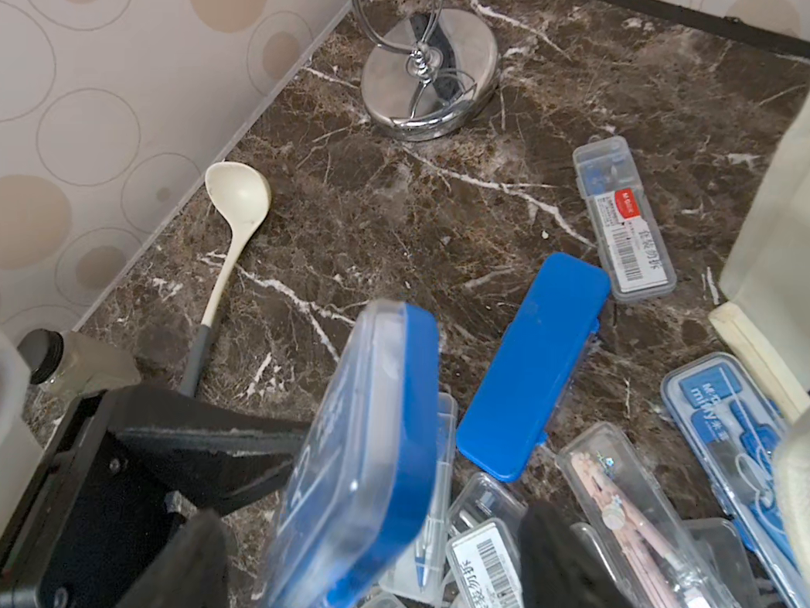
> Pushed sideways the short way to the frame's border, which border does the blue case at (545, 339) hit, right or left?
Right.
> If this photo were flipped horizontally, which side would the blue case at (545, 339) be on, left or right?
Left.
